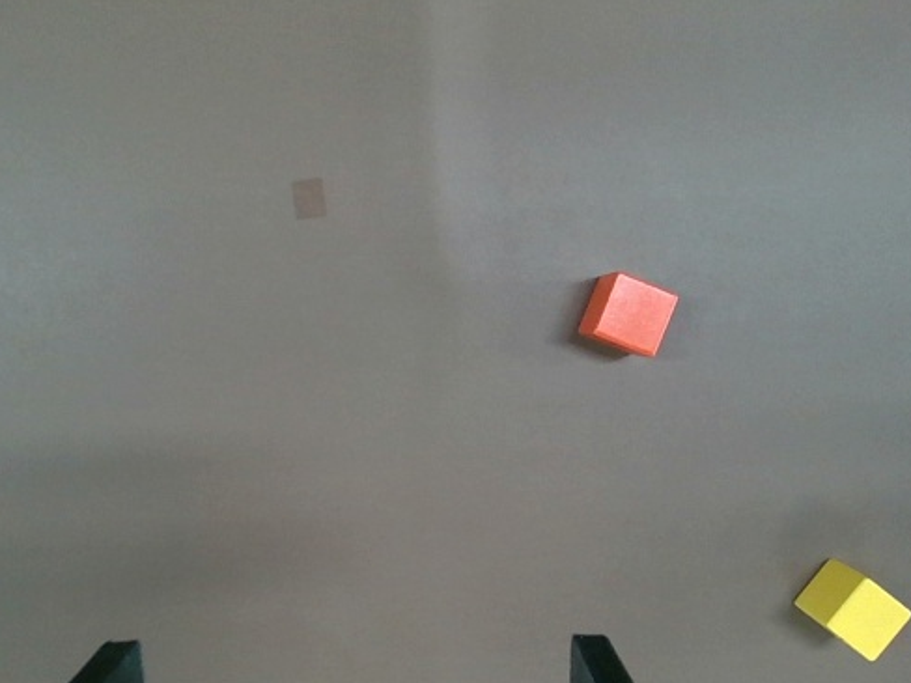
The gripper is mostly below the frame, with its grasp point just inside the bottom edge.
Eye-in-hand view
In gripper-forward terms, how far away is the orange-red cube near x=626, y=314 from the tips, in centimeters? ~37.0 centimeters
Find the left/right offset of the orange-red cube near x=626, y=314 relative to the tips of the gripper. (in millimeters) 169 millimeters right
